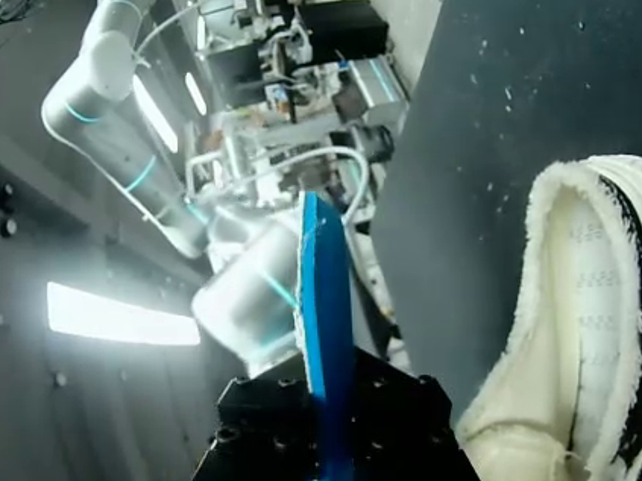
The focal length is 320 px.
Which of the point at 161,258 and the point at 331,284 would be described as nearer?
the point at 331,284

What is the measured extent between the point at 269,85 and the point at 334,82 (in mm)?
478

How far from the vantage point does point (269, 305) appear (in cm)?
36.9

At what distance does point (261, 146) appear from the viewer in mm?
2015

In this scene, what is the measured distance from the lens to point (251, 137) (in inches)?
76.72

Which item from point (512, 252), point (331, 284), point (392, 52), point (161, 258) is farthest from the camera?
point (161, 258)

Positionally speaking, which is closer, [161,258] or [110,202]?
[110,202]

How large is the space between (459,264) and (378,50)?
2113 mm

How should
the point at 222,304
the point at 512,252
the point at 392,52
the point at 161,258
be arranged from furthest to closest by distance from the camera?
1. the point at 161,258
2. the point at 392,52
3. the point at 222,304
4. the point at 512,252

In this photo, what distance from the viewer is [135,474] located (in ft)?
7.13

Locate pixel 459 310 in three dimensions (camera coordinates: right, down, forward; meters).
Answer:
(0.153, 0.078, 0.329)

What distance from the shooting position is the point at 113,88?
0.40 metres

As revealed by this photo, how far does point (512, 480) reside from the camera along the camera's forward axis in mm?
107

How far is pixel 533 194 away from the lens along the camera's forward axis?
0.380 ft

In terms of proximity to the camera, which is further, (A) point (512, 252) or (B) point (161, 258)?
(B) point (161, 258)

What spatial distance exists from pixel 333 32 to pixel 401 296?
186.5 cm

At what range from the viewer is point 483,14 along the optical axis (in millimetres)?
150

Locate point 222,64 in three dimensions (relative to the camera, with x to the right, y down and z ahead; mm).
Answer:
(-683, -1195, 1880)

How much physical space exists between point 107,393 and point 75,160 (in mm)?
2224

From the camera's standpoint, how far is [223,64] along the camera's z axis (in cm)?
188.2

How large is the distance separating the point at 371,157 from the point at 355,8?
1137 millimetres

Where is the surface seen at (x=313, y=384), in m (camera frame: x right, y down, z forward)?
(-0.002, 0.041, 0.084)

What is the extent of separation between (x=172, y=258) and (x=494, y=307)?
14.292 feet
